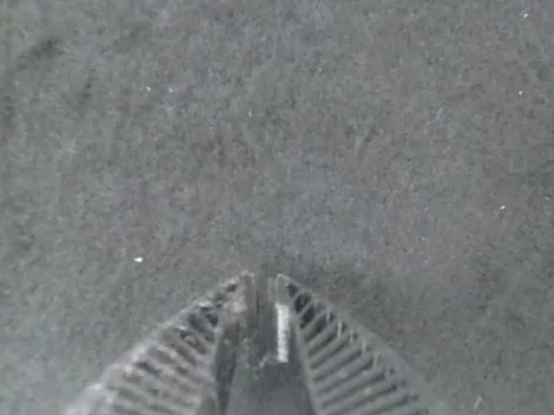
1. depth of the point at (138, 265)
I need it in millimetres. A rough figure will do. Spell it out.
One hundred thirty-four millimetres.
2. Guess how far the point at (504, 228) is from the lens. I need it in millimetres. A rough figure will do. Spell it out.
One hundred forty-two millimetres.
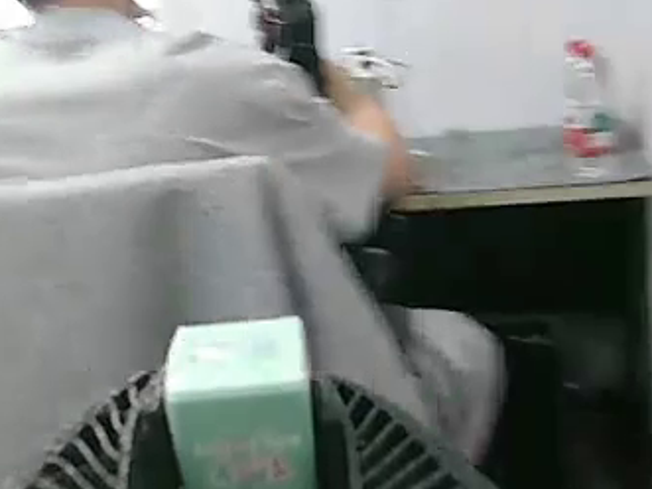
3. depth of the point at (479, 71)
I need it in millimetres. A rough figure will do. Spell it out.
One thousand seven hundred thirty-one millimetres.
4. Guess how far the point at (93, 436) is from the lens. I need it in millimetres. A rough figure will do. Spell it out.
One hundred eleven millimetres.
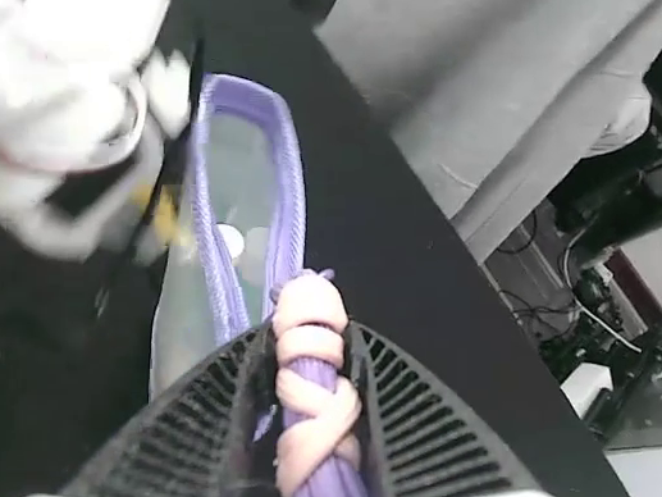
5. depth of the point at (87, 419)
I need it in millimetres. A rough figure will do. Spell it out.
Three hundred thirty-nine millimetres.
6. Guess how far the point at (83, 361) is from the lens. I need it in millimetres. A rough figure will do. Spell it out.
Three hundred forty-nine millimetres.
